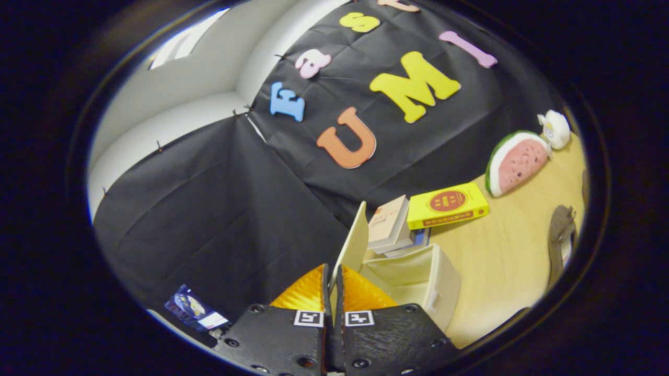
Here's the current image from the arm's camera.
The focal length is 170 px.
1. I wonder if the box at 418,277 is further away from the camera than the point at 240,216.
No.
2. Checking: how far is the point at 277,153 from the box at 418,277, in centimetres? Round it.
114 cm.
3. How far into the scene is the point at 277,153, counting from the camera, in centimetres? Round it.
111 cm.
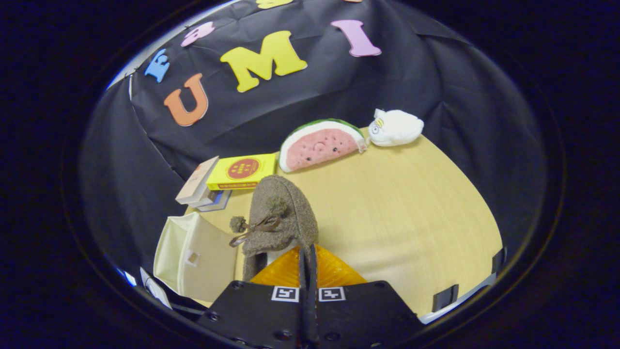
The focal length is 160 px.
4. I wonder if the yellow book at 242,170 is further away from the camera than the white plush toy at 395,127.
Yes.
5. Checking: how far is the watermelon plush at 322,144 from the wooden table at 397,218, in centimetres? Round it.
34 cm.
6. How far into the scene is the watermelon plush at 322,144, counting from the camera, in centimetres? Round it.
50 cm.
